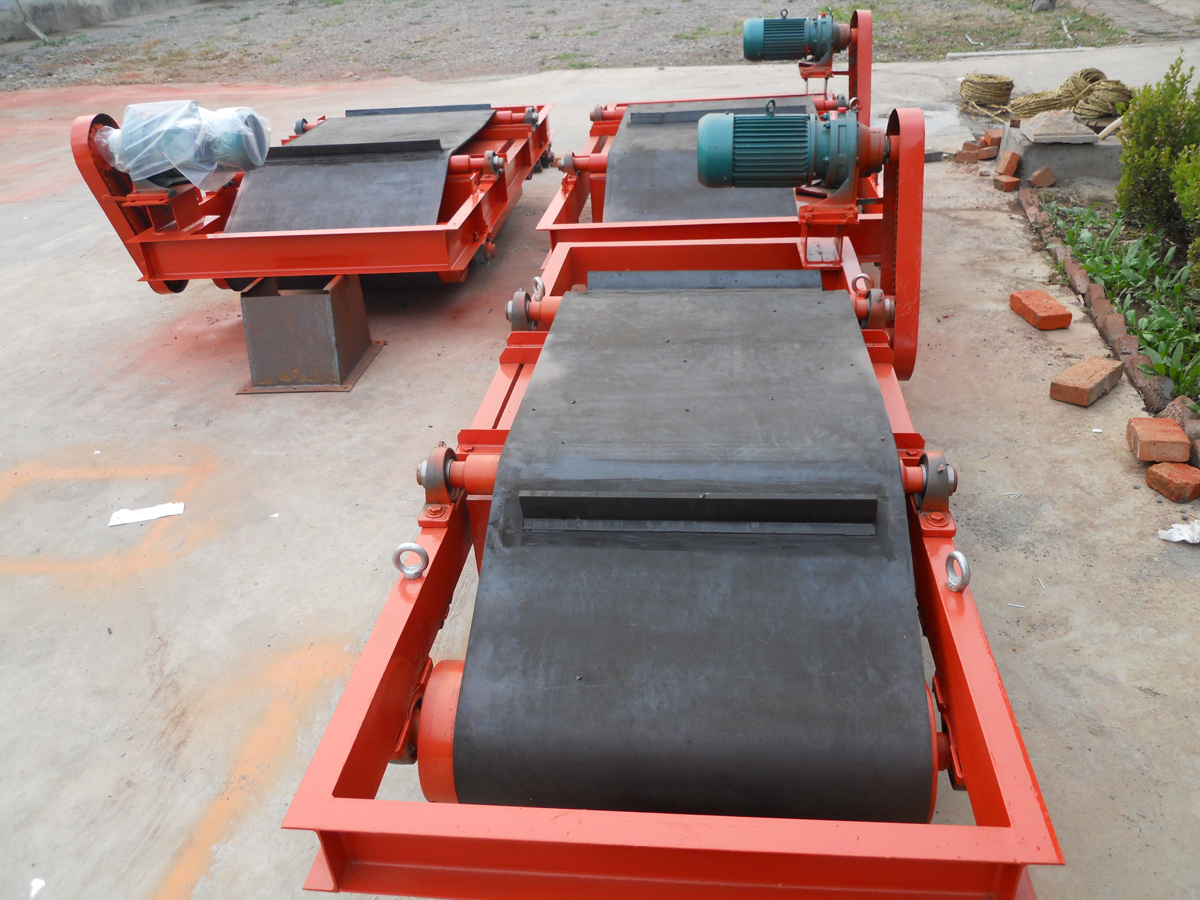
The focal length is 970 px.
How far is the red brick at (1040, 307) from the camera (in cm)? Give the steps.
Edge pixels: (1016, 291), (1066, 328)
Physical size ≈ 22.1 cm
Size in pixels = √((1066 − 1016)² + (328 − 291)²) = 62 px
Depth = focal length × physical size ÷ size in pixels = 970 × 22.1 ÷ 62 = 345.8 cm
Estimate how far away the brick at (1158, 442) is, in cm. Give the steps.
Edge pixels: (1127, 440), (1189, 440)
Physical size ≈ 16.6 cm
Size in pixels = 1189 − 1127 = 62 px
Depth = focal length × physical size ÷ size in pixels = 970 × 16.6 ÷ 62 = 259.7 cm
